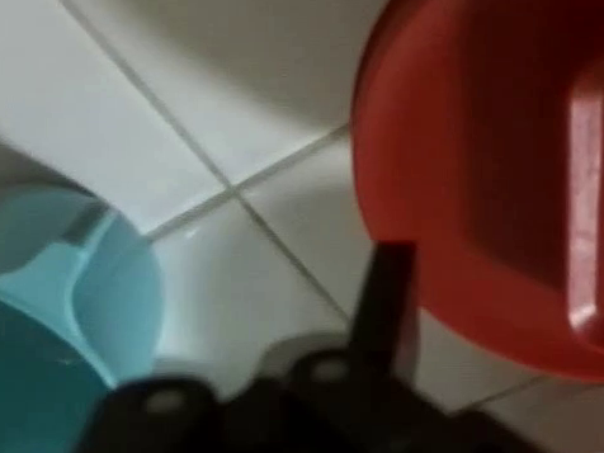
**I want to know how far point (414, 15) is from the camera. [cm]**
About 17.8 cm

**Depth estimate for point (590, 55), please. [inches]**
About 6.5 in

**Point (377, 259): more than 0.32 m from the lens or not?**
No

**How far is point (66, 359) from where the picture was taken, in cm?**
About 33.4 cm

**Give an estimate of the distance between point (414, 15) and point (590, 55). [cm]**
About 3.5 cm

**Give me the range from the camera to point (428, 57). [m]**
About 0.181 m

